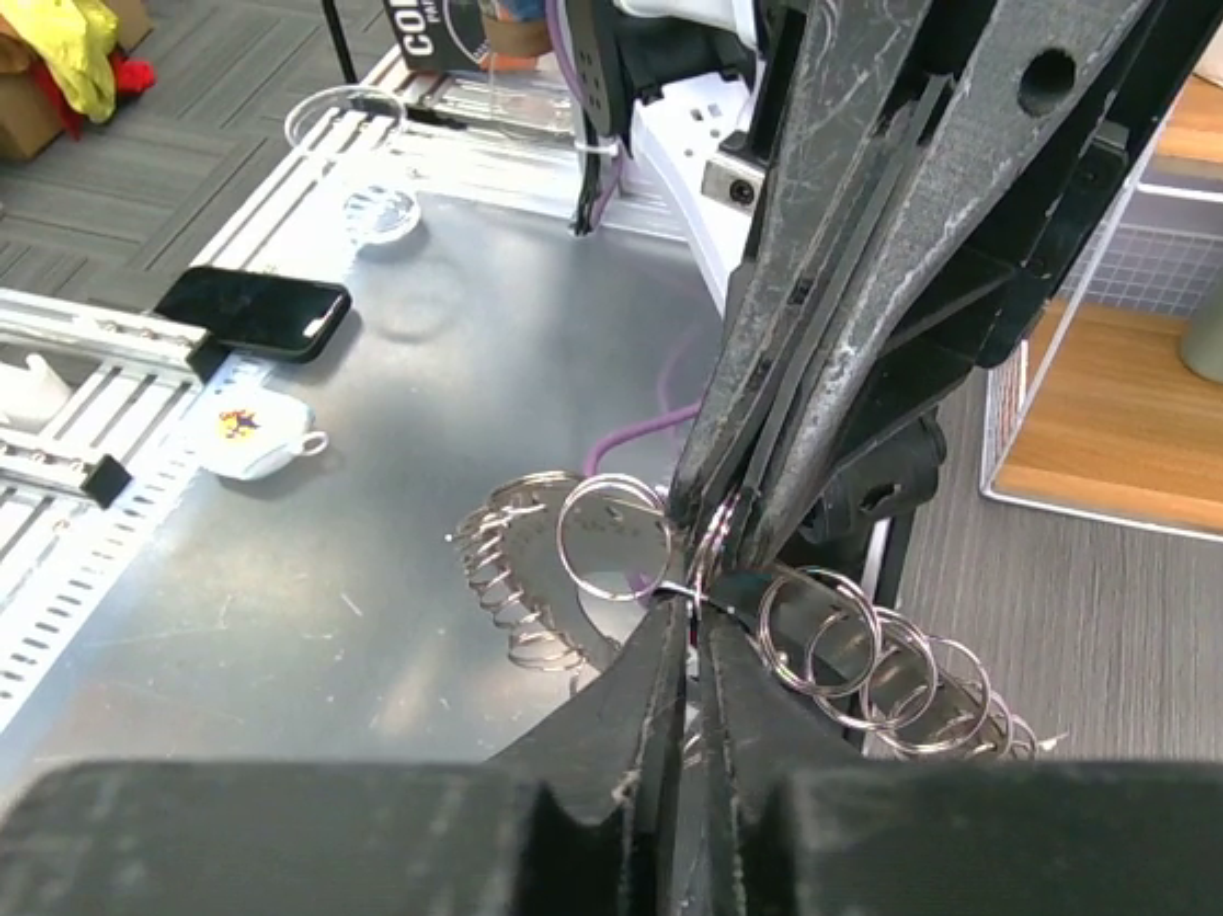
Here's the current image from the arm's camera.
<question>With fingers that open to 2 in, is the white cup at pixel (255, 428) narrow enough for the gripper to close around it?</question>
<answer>nope</answer>
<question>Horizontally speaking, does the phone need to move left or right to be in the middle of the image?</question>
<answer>right</answer>
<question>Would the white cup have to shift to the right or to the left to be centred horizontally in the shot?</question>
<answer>right</answer>
